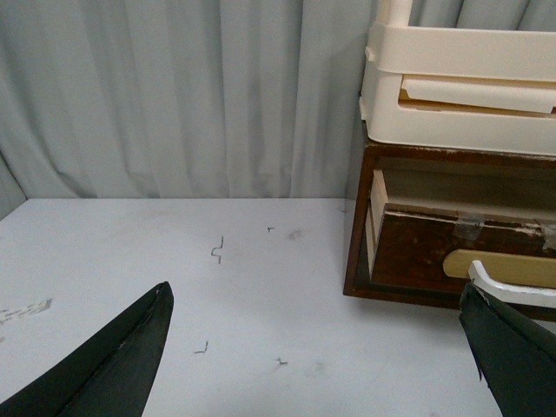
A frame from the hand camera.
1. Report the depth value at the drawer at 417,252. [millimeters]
approximately 292 mm
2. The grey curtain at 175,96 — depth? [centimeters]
approximately 57.3 cm
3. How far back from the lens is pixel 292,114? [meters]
approximately 0.601 m
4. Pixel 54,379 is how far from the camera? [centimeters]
approximately 6.5 cm
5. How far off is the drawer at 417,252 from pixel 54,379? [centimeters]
approximately 27.8 cm
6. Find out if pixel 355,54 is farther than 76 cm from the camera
no
